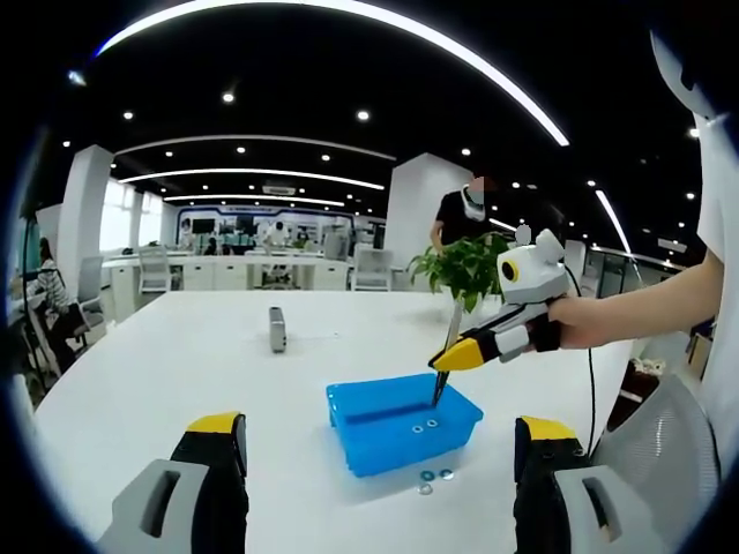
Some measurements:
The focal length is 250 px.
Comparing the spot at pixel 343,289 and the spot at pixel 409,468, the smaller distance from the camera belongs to the spot at pixel 409,468.
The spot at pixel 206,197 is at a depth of 4.3 meters.
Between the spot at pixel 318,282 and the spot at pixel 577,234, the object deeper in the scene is the spot at pixel 577,234.
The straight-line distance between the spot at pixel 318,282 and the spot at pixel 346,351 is 2.3 meters.
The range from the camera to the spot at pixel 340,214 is 5.1 meters.
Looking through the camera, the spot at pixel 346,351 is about 0.5 meters away.
